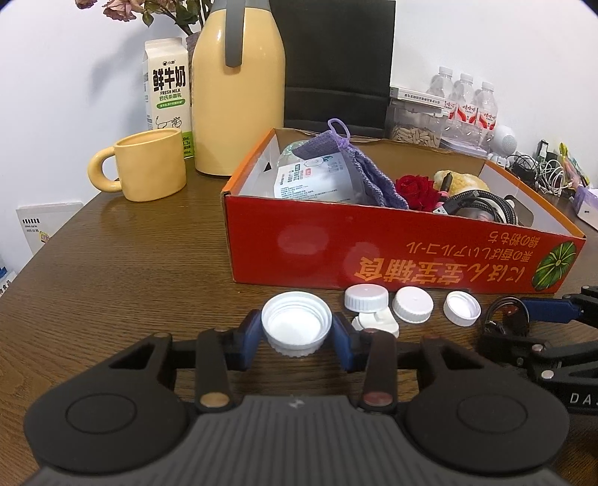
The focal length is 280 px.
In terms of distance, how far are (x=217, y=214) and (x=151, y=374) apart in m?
0.239

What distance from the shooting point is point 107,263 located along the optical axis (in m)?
0.213

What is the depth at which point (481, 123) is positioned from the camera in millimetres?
503

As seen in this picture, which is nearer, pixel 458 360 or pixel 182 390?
pixel 458 360

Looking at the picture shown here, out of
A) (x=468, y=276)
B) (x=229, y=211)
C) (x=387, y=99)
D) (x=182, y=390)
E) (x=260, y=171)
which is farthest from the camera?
(x=387, y=99)

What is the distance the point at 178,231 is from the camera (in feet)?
0.853

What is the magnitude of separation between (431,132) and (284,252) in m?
0.448

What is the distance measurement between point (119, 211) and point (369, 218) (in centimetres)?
29.7

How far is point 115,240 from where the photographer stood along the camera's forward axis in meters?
0.242

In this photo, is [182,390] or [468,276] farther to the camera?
[468,276]

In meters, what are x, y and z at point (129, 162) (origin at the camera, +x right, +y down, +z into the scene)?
(-0.203, -0.106, 0.283)

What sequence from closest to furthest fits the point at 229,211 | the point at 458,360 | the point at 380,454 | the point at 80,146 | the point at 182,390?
1. the point at 380,454
2. the point at 458,360
3. the point at 182,390
4. the point at 229,211
5. the point at 80,146

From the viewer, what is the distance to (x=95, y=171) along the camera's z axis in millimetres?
296

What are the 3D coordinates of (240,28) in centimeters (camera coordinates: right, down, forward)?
(-6.5, -25.6, 24.3)

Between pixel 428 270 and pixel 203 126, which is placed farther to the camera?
pixel 203 126

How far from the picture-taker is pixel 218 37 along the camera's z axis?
0.272 metres

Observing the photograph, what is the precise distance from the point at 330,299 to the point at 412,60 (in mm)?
597

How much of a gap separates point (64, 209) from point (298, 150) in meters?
0.865

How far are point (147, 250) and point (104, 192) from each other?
0.208 meters

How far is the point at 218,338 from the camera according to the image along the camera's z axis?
9.7 cm

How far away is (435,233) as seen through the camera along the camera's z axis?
6.47 inches

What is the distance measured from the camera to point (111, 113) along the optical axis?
0.530 metres

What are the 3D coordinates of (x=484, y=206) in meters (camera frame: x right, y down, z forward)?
(0.183, -0.042, 0.227)
